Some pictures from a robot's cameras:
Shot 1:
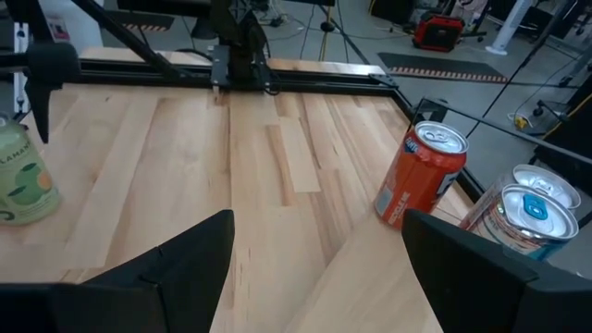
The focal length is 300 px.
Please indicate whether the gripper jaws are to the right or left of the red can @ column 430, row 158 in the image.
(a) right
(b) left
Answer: b
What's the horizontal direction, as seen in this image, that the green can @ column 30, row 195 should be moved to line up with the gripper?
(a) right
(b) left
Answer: a
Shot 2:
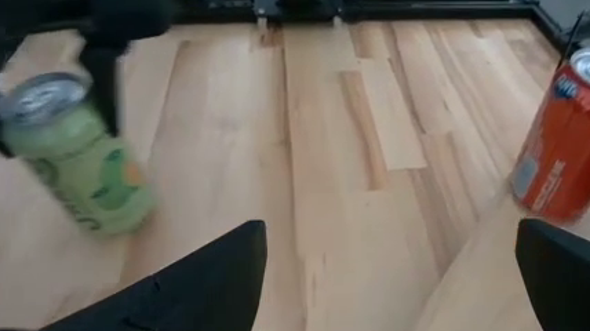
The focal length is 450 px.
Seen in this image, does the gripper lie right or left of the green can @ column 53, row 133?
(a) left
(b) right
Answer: b
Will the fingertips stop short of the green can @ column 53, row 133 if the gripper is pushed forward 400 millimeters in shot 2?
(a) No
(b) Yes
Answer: a
